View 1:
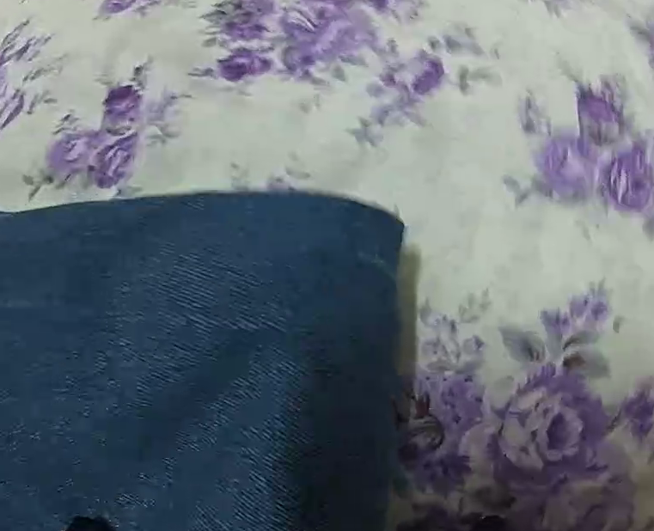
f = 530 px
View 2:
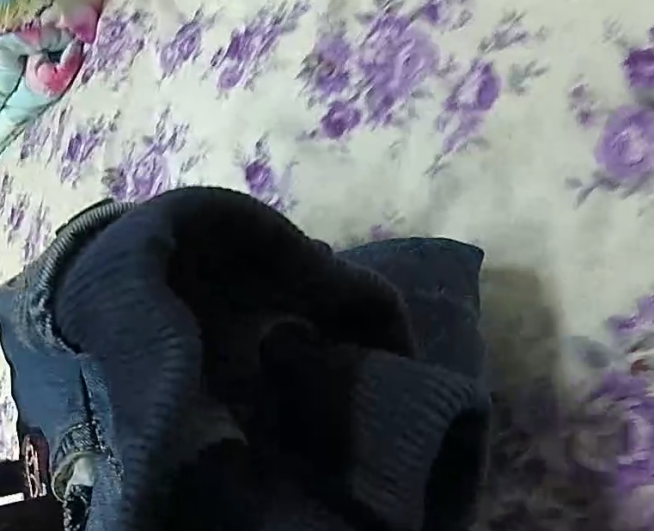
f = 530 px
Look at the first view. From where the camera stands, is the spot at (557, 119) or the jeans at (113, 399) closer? jeans at (113, 399)
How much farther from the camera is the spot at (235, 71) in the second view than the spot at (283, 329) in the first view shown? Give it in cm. 16.1
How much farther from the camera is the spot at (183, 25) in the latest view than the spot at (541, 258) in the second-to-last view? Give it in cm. 18.0
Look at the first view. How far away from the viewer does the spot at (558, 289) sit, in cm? 12.5
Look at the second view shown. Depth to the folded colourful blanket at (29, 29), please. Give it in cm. 36.2
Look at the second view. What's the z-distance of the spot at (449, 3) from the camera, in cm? 17.7
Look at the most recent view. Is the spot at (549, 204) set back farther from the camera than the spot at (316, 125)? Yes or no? no
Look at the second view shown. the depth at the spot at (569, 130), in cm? 13.7
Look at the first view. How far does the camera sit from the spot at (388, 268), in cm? 11.1
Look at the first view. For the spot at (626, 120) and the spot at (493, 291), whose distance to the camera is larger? spot at (626, 120)
